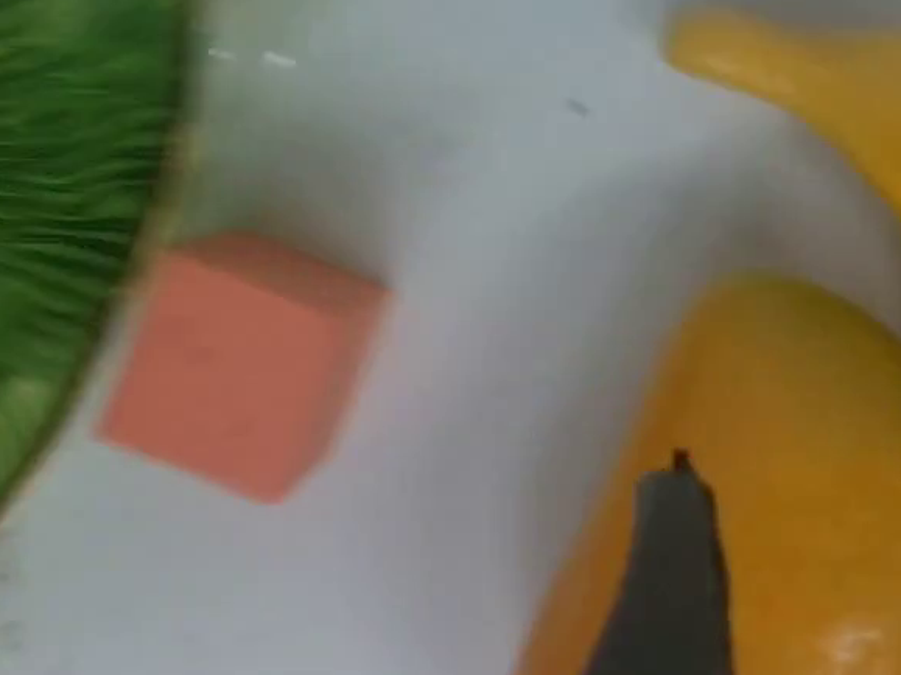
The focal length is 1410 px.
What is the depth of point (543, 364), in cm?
27.6
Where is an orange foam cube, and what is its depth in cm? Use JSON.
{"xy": [229, 402], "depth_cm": 24.9}
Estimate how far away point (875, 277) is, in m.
0.264
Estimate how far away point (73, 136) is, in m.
0.278
